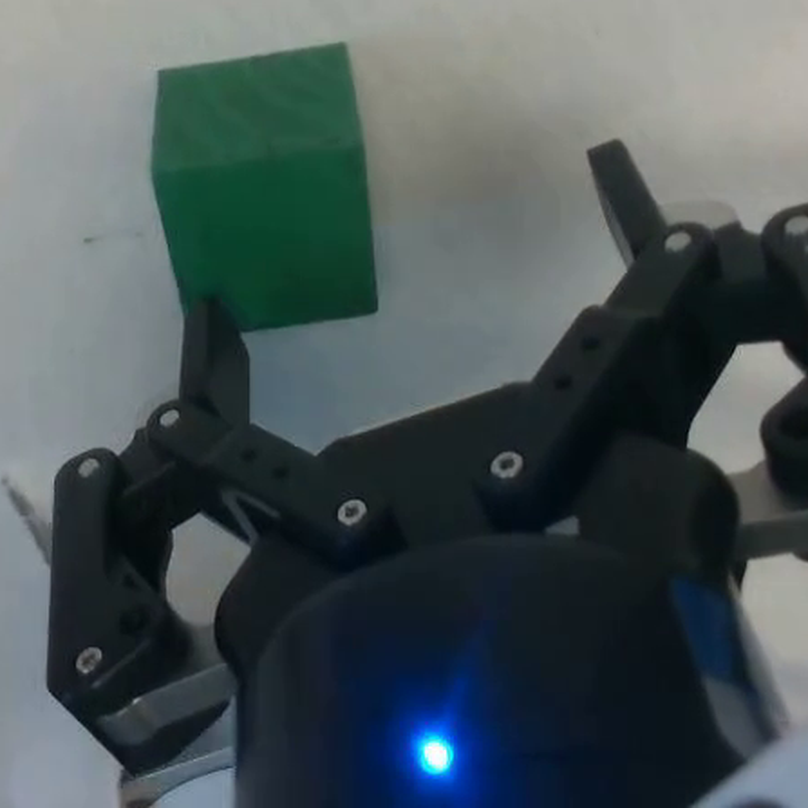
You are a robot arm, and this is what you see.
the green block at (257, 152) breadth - 4.7 cm
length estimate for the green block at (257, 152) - 6.7 cm
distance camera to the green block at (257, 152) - 24.4 cm
